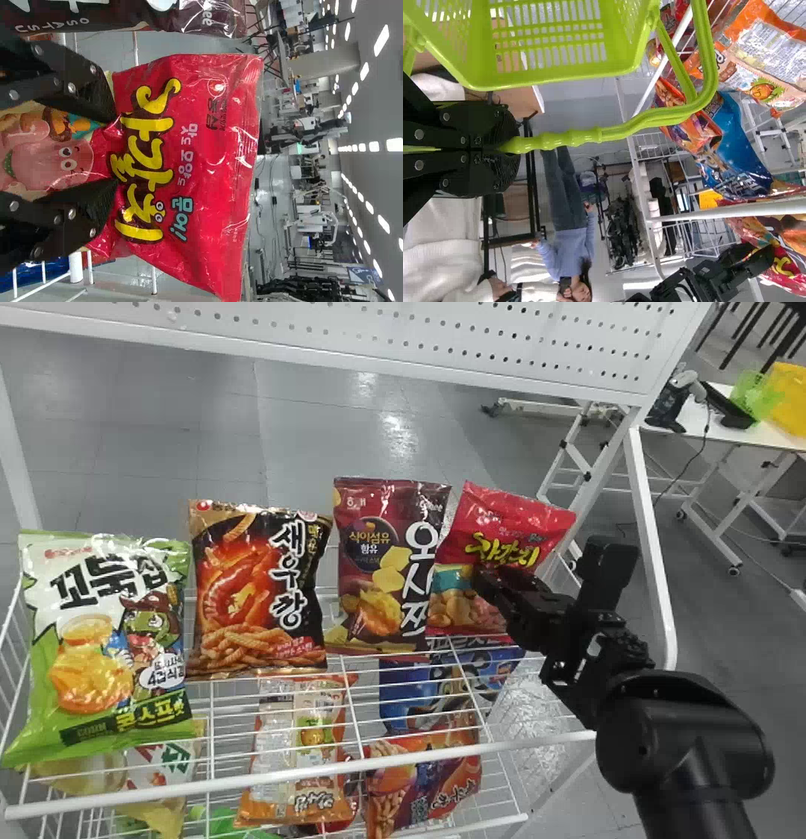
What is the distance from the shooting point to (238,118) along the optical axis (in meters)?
0.163

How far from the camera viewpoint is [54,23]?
0.179 metres

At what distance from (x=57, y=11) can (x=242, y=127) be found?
0.493 ft

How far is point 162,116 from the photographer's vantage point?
165 mm

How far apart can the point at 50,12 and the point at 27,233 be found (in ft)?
0.489

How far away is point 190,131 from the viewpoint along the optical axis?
163 mm

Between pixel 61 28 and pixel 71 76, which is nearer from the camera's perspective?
pixel 71 76

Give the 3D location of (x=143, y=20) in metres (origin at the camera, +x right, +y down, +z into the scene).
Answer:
(-0.047, -0.099, 0.189)

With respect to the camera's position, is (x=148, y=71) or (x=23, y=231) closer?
(x=23, y=231)

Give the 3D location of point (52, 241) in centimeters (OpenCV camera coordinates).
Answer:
(-7.1, 4.3, 11.4)

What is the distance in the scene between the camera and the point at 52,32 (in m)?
0.193

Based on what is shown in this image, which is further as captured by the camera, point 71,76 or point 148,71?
point 148,71

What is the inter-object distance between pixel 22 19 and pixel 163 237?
7.21 inches

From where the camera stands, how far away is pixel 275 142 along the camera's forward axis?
4455 mm

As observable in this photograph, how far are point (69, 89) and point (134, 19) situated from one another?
0.319ft

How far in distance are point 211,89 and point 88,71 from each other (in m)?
0.074

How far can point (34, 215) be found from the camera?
10.4 centimetres

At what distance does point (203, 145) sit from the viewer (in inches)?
6.44

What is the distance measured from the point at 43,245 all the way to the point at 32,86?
2.75 inches

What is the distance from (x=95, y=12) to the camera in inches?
6.86

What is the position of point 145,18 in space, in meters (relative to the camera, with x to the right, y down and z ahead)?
(-0.044, -0.099, 0.185)
